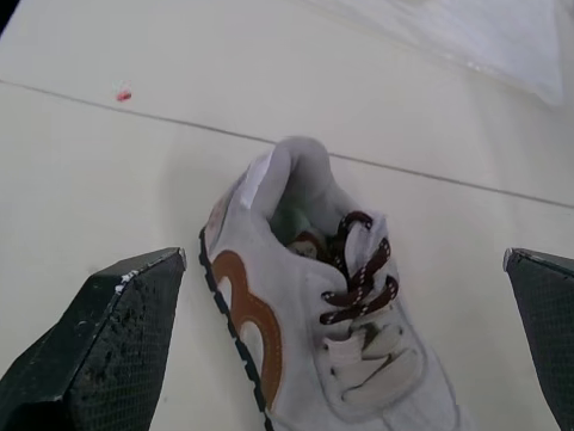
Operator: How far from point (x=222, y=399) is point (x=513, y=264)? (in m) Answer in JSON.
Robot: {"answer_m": 0.142}
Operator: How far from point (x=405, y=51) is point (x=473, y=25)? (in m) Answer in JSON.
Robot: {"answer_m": 0.095}
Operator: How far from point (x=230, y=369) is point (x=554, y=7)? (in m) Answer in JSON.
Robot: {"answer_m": 0.496}
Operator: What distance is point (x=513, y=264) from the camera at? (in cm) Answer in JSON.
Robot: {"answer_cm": 9.9}
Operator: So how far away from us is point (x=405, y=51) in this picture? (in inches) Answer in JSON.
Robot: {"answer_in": 14.8}
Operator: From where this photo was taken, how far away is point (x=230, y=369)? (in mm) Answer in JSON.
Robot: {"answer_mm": 206}
